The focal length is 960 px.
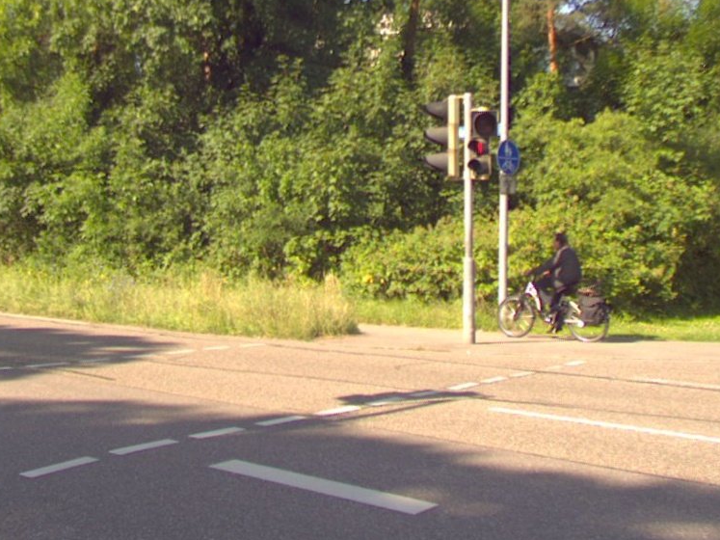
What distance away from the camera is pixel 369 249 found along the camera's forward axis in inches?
808

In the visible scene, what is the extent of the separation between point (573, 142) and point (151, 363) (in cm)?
1344

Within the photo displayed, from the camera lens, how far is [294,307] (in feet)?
47.5

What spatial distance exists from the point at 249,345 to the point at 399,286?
5.40 metres

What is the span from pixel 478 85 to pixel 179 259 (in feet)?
29.4

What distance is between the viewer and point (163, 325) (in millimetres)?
15475

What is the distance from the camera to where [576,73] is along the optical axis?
113 ft

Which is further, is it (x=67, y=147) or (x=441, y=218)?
(x=67, y=147)

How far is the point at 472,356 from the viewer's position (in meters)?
12.8

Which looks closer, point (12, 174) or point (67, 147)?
point (67, 147)

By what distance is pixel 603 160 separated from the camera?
21.0 metres

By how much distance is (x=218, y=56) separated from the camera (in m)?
28.7

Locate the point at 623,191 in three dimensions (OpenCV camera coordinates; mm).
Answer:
(5200, -1556, 20100)

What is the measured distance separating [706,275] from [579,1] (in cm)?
2023

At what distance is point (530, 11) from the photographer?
35064mm

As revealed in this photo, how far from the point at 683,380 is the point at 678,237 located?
31.6 feet

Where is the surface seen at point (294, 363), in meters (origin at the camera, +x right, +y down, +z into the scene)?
(-0.80, 1.07, 11.44)

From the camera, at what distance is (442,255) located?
1874cm

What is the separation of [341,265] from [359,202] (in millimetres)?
2605

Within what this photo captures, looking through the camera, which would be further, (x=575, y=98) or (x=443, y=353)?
(x=575, y=98)

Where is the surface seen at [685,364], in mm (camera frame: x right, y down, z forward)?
(3941, 1100, 12513)

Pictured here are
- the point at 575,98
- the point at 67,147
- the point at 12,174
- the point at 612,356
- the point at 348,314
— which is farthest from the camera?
the point at 575,98

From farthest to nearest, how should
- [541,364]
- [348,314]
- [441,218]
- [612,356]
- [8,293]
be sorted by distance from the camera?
1. [441,218]
2. [8,293]
3. [348,314]
4. [612,356]
5. [541,364]
